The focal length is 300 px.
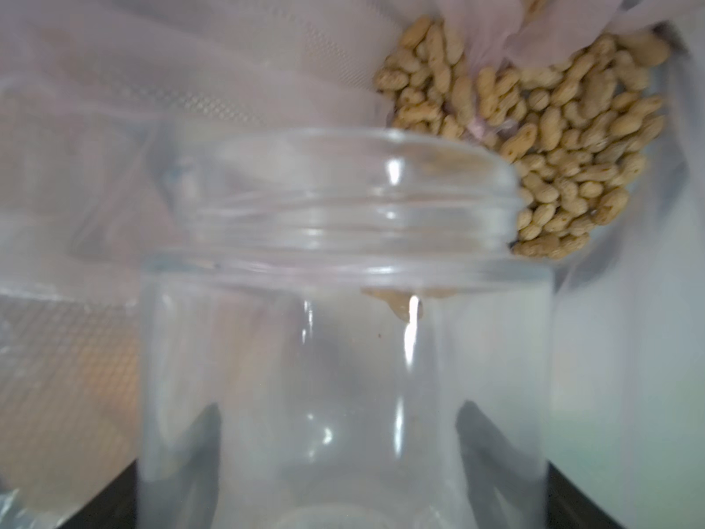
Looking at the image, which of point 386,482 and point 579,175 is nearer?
point 386,482

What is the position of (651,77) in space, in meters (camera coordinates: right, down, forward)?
(0.185, -0.109, 0.187)

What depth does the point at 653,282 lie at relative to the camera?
0.227 meters

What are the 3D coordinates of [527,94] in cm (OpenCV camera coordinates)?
(12.3, -11.2, 21.1)

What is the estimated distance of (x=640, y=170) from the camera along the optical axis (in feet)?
0.674

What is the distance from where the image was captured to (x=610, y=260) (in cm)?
23.3

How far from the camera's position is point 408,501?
0.063 metres

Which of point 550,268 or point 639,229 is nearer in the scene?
point 639,229

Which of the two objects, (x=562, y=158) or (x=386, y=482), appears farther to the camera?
(x=562, y=158)

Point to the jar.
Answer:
[340,229]

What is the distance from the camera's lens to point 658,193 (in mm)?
207

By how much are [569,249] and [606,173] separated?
5.6cm

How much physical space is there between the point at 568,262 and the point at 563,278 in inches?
0.55

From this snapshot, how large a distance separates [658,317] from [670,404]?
0.255ft

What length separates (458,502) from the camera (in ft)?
0.228

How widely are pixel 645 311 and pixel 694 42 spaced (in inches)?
6.59

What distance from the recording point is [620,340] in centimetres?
25.2

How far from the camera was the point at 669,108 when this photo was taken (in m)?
0.189
